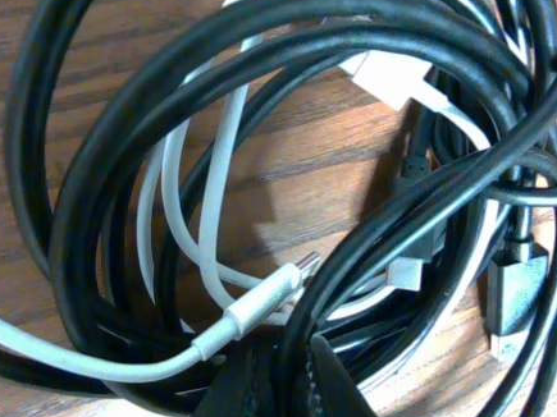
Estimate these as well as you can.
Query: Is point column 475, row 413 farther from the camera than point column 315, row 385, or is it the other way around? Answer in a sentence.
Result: That would be point column 475, row 413.
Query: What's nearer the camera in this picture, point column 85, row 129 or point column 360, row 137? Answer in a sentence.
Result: Point column 85, row 129 is closer to the camera.
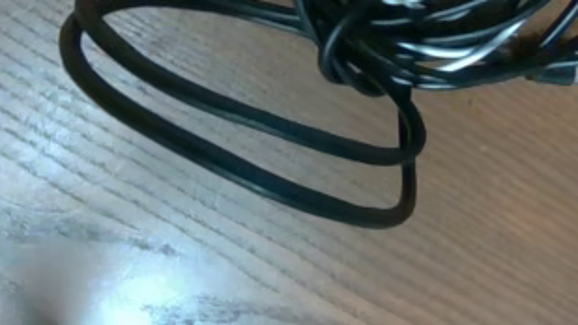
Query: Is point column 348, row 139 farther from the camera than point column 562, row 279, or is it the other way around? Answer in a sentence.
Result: That would be point column 562, row 279.
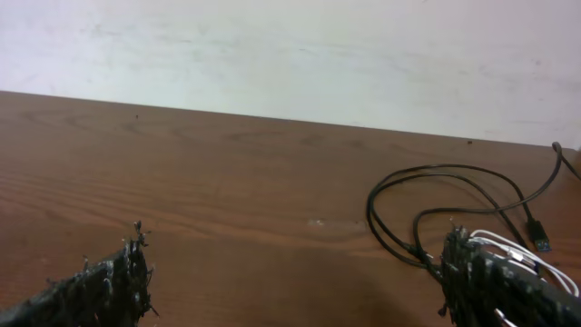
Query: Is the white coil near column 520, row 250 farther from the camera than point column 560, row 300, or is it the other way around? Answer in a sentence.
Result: That would be the white coil near column 520, row 250.
